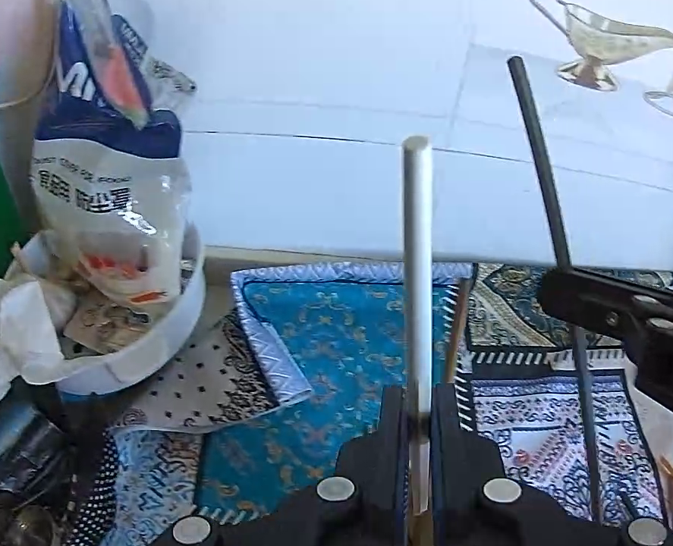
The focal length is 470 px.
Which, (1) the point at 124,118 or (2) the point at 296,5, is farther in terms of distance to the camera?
(2) the point at 296,5

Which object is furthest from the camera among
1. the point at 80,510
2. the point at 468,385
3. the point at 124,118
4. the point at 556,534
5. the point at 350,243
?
the point at 350,243

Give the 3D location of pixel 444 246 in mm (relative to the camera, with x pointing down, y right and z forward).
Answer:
(-26, 102, 437)

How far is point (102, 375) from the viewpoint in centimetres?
30.5

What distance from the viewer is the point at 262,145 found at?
1.242 feet

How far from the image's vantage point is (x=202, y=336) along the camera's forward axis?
42.4 cm

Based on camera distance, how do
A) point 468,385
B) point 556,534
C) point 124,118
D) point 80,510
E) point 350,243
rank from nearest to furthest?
point 556,534 → point 124,118 → point 80,510 → point 468,385 → point 350,243

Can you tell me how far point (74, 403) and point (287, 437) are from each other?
7.04 inches

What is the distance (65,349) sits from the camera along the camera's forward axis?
347mm

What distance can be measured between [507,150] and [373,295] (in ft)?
0.636

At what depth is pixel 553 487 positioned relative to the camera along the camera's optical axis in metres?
0.331

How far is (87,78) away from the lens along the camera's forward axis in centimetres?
22.0

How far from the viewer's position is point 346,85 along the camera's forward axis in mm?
335

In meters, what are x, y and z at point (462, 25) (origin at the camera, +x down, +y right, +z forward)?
(-0.178, 0.083, 0.291)

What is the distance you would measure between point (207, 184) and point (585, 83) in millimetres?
332

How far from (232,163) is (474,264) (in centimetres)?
24.1

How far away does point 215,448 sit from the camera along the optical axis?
35.8 cm

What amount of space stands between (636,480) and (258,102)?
0.459 m

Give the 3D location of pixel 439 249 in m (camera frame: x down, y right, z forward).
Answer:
(-0.023, 0.099, 0.440)

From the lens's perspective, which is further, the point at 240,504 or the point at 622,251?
the point at 622,251

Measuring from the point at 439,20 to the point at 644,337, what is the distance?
0.275 metres

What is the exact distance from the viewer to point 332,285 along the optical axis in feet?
1.511

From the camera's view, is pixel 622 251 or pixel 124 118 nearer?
pixel 124 118
